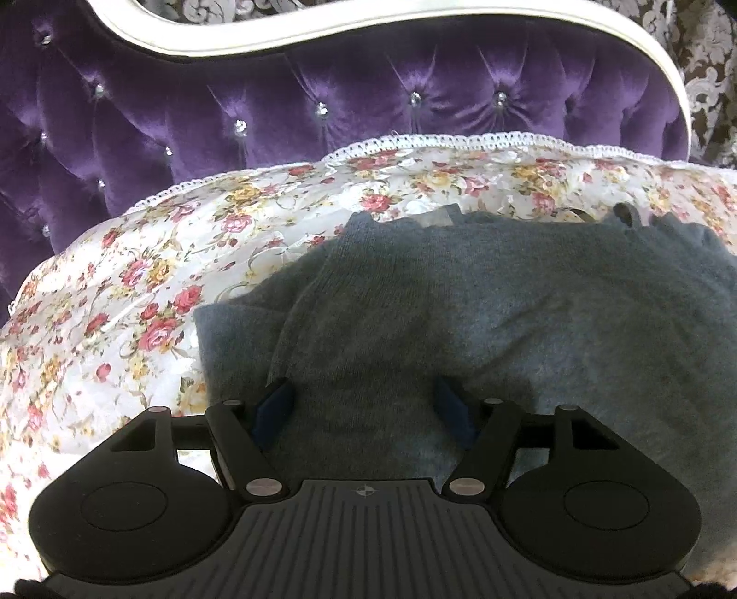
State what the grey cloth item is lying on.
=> The grey cloth item is lying on the bedspread.
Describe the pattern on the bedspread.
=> It has a printed pattern of flowers and leaves on a pale background.
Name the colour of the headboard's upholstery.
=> Deep purple
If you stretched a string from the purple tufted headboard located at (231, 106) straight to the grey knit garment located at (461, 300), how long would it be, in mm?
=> Around 307 millimeters.
